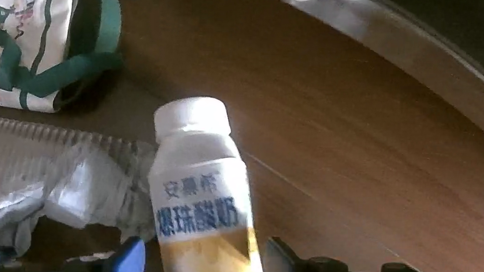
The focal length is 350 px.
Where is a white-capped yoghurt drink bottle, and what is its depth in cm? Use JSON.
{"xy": [204, 215], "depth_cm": 16.0}
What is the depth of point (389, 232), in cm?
19.0
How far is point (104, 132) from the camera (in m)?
0.227
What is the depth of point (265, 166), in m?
0.207
